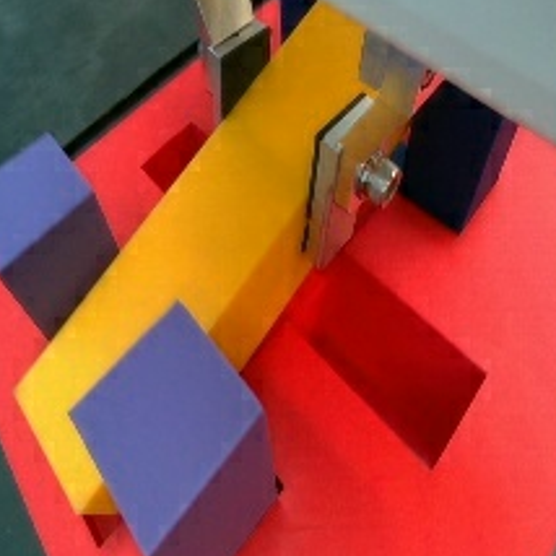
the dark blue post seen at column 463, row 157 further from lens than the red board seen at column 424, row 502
yes
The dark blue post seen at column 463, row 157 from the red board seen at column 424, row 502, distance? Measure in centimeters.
approx. 8.9 centimeters
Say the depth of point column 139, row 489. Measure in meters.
approx. 0.077 meters
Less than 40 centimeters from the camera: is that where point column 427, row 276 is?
yes
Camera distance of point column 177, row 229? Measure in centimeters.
approx. 12.4 centimeters
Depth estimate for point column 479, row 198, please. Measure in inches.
approx. 6.5 inches
